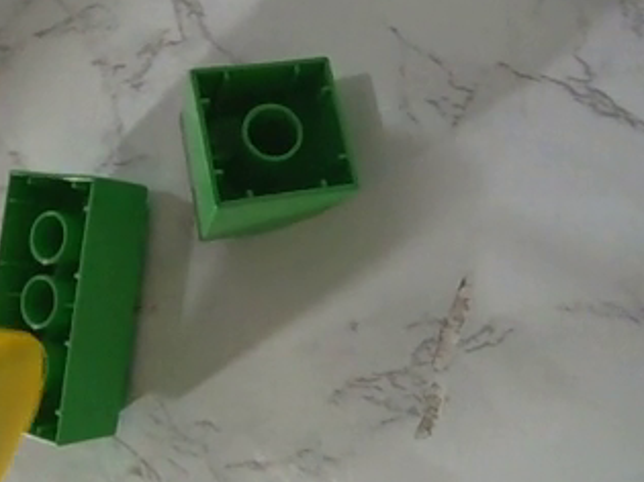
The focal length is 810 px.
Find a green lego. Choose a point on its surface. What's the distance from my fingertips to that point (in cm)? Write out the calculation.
Where the fingertips would meet: at (329, 478), depth ≈ 9.3 cm
Green lego: at (72, 244), depth ≈ 19.6 cm
Forward = object depth - fingertip depth = 19.6 - 9.3 = 10.3 cm
Right of the fingertips ≈ -6.2 cm
Down from the fingertips ≈ -1.8 cm
Straight-line distance = sqrt(forward^2 + right^2 + down^2) = sqrt(10.3^2 + (-6.2)^2 + (-1.8)^2) = 12.2 cm
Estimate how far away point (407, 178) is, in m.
0.18
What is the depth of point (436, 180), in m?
0.17
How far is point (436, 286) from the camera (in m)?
0.17
